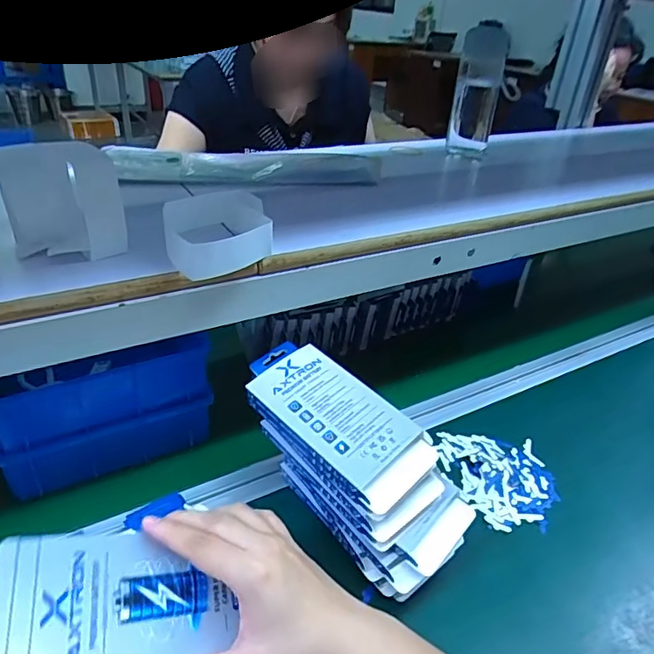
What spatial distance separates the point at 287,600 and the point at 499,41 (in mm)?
701

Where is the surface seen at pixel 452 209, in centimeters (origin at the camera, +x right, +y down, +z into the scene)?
(18.6, -17.3, 77.6)

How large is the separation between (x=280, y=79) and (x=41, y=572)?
954 mm

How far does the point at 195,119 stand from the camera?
3.221 ft

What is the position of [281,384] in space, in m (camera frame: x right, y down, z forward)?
(-0.039, 0.049, 0.451)

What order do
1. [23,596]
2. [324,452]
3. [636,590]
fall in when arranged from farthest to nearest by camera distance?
[636,590]
[324,452]
[23,596]

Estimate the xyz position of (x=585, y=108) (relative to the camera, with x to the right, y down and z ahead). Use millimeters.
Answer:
(484, -410, 982)

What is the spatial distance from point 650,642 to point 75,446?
51.3cm

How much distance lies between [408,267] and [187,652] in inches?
14.60

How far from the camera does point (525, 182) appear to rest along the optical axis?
1.051 metres

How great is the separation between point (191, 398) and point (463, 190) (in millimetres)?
492

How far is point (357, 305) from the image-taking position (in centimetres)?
68.3

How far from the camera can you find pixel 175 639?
1.066ft

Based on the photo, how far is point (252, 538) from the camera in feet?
1.122

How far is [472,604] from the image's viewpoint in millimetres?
440

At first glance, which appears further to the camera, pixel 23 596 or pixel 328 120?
pixel 328 120

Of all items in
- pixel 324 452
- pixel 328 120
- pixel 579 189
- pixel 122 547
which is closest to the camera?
pixel 122 547

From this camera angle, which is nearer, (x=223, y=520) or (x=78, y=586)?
(x=78, y=586)

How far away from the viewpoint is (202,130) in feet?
3.246

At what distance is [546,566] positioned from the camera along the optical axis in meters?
0.479

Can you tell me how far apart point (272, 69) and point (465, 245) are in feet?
2.208

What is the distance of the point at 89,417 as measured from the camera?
1.575ft

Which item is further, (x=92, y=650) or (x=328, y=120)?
(x=328, y=120)
